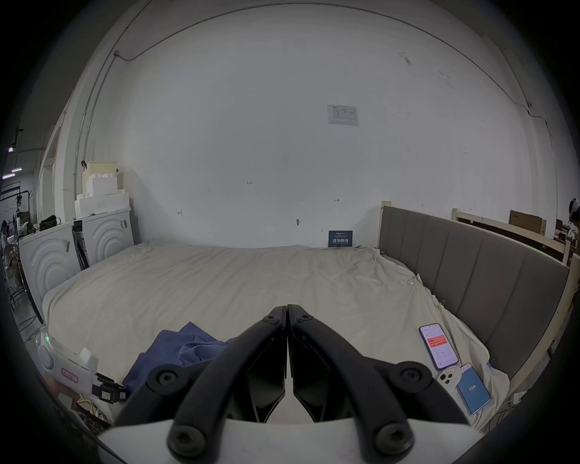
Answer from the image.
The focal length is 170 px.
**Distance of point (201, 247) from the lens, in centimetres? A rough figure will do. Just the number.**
115

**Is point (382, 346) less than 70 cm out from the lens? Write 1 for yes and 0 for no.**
1

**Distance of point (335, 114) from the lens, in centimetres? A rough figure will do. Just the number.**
101

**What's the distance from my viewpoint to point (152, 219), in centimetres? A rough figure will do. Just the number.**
128

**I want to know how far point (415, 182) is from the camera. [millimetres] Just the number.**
1072

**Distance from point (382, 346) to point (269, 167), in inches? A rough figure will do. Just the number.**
46

